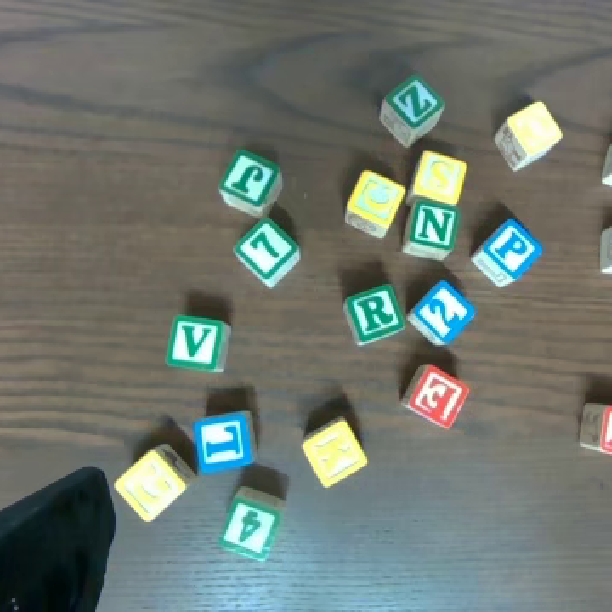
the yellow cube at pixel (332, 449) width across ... 2.9 cm
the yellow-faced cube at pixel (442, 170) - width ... 3.1 cm
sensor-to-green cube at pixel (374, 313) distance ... 34.3 cm
